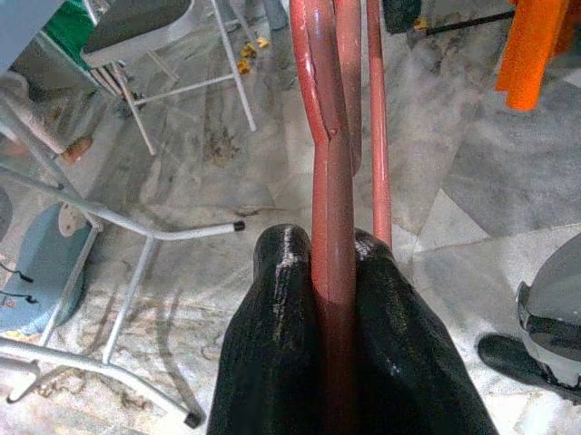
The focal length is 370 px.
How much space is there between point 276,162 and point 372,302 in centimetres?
106.9

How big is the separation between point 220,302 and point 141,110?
3.116 ft

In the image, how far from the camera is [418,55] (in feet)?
3.81

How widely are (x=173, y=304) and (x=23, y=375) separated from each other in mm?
454

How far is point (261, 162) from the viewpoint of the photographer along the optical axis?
1.13m

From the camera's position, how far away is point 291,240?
76mm

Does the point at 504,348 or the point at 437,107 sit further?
the point at 437,107

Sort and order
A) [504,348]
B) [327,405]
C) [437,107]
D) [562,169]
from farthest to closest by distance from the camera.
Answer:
1. [437,107]
2. [562,169]
3. [504,348]
4. [327,405]

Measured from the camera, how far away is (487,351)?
0.70 meters

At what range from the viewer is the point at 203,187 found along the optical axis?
1.16m

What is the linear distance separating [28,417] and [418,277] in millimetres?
1039

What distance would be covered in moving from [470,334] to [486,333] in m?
0.03

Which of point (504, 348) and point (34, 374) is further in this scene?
point (34, 374)

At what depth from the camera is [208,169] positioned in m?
1.19

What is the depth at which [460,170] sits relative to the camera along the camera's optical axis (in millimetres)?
925

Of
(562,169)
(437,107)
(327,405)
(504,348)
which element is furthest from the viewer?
(437,107)

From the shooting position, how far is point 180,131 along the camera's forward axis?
1.33 meters

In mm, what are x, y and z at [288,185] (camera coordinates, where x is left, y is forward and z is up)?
(15, 1059, 88)

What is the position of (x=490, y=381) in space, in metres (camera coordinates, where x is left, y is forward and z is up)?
(-0.366, 0.682, -0.308)

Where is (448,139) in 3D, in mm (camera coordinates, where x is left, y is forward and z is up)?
(-410, 978, 205)

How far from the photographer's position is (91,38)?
106.0 centimetres

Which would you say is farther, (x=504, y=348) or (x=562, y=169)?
(x=562, y=169)

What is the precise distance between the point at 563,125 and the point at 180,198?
1060mm
